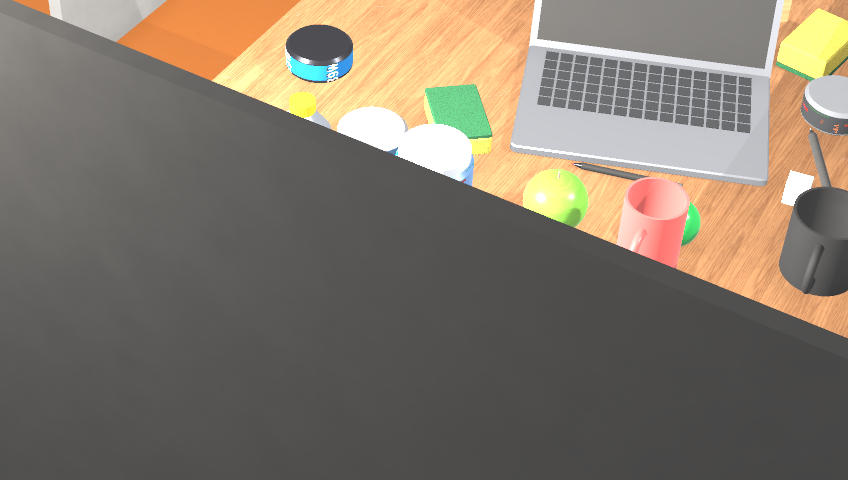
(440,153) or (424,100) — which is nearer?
(440,153)

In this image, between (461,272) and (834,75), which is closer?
(461,272)

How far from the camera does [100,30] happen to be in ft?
11.54

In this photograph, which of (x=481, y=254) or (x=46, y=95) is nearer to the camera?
(x=481, y=254)

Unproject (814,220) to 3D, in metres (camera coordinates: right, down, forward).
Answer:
(0.443, -0.022, 1.883)

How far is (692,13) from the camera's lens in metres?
2.10

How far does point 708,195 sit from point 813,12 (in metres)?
0.43

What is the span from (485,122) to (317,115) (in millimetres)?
239

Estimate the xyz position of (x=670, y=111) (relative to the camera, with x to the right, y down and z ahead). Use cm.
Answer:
(30.5, -15.9, 205.6)

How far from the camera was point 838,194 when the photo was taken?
1853 mm

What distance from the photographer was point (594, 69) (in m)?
2.11

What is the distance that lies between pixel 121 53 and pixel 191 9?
231.7cm

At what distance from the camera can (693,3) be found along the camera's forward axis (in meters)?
2.10

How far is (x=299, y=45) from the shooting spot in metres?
2.08

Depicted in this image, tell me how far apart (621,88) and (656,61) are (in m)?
0.08

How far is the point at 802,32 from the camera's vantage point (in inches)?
84.55

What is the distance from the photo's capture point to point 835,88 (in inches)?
81.43
